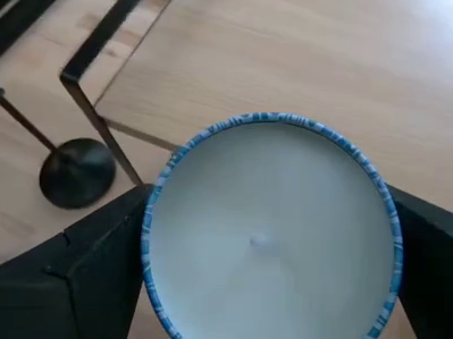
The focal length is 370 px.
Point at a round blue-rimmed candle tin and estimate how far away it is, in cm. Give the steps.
Location: (268, 231)
Edges: (143, 225), (401, 225)
Size in pixels = 401 - 143 = 258 px
True size ≈ 5.8 cm
Distance from the camera = focal length · true size / size in pixels = 370 · 5.8 / 258 = 8.3 cm
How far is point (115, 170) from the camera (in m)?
0.336
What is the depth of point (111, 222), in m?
0.078
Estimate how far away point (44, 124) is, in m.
0.365
